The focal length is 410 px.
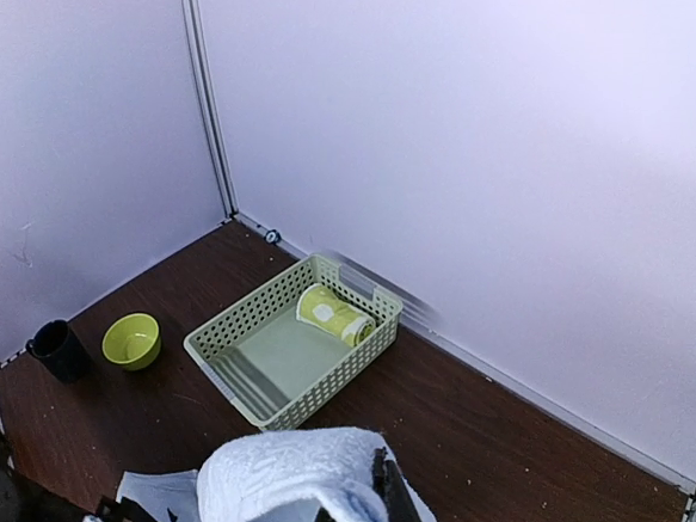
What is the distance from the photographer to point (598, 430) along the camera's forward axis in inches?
19.90

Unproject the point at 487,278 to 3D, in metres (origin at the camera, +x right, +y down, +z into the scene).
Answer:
(0.197, 0.025, 0.549)

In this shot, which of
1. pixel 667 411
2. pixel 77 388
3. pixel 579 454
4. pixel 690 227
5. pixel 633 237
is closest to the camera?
pixel 690 227

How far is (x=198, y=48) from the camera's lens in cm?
75.5

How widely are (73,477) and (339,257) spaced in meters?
0.630

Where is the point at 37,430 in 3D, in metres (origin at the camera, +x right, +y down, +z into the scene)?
(-0.554, 0.299, 0.529)

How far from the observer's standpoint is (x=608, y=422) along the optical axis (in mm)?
493

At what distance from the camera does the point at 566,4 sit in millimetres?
293

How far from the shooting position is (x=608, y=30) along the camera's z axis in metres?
0.279

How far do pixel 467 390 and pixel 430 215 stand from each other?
0.274 meters

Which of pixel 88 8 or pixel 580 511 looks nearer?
pixel 580 511

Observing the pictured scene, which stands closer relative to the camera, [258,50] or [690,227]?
[690,227]

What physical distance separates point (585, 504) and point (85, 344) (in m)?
0.907

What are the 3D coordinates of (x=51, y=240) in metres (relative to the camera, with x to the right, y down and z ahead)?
(-0.630, -0.043, 0.702)

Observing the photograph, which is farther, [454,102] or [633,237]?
[454,102]

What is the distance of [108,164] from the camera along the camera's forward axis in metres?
0.741

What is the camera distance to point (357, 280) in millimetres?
678

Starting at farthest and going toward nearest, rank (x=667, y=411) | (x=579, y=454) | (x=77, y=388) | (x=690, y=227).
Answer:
1. (x=77, y=388)
2. (x=579, y=454)
3. (x=667, y=411)
4. (x=690, y=227)

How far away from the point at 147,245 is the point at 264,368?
1.589ft

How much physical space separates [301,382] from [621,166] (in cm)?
53.0

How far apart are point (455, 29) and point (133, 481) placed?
2.410ft

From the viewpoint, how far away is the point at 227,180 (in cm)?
97.5

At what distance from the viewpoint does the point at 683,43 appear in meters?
0.232
